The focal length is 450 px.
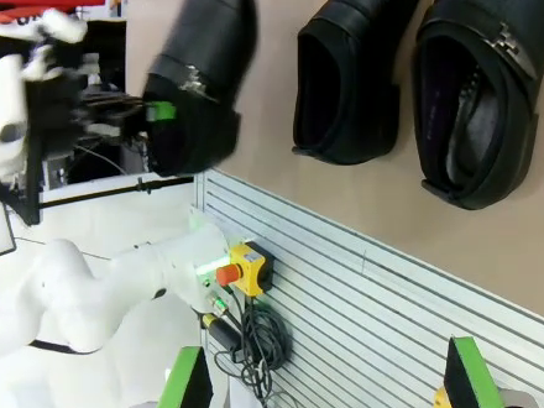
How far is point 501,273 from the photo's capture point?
13.99 inches

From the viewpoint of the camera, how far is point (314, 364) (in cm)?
82.7

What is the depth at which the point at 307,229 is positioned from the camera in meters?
0.77

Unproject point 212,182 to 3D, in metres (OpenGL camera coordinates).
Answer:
(-0.135, 0.049, -1.002)

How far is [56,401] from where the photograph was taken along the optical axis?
1172mm

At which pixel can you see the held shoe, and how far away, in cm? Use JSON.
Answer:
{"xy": [204, 55], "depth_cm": 43.5}

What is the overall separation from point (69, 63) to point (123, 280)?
137.3 centimetres

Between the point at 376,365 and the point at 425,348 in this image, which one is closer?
the point at 425,348

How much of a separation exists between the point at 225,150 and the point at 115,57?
1.73 metres

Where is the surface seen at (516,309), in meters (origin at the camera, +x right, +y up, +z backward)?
(0.295, -0.128, -0.478)

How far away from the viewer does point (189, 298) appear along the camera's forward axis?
951 mm

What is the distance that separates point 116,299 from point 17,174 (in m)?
0.46

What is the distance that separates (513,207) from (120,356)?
1294mm

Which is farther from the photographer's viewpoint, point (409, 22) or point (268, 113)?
point (268, 113)

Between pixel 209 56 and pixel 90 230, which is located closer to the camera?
pixel 209 56

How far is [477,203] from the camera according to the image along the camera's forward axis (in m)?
0.29

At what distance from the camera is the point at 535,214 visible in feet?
1.05

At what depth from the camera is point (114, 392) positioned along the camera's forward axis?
129.9 centimetres
